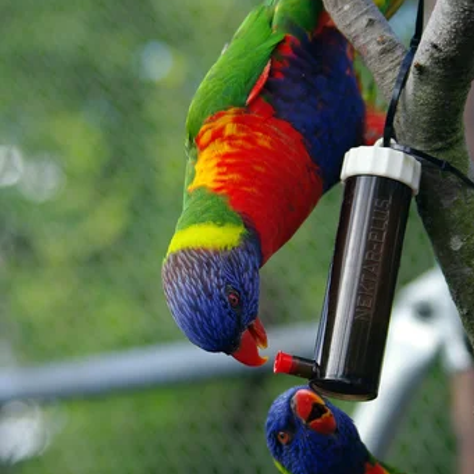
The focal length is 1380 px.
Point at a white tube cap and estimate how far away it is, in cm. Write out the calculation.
Location: (382, 164)
Edges: (345, 157), (420, 171)
Span in pixels = sqrt((420 - 345)^2 + (171 - 157)^2) = 76 px
Real span ≈ 3.4 cm
Depth = focal length * real span / span in pixels = 1380 * 3.4 / 76 = 61.7 cm
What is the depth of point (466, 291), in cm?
63.6
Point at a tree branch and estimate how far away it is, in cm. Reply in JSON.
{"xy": [348, 0], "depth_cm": 65.9}
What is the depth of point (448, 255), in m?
0.638
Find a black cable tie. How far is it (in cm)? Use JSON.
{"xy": [403, 74], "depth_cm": 63.5}
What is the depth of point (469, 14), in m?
0.591
